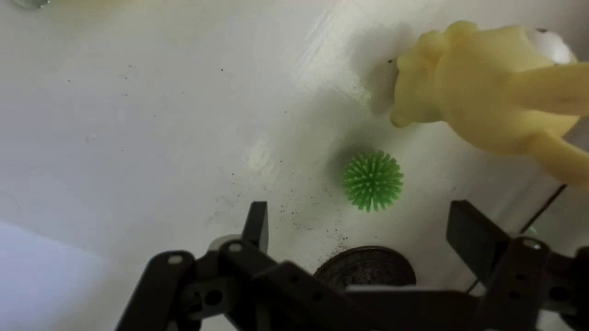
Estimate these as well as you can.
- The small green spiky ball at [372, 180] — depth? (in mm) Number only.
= 210
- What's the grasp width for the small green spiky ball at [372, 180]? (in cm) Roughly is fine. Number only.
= 4
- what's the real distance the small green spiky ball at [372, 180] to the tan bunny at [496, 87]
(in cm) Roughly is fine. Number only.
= 9
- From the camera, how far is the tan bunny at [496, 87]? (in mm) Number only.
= 131
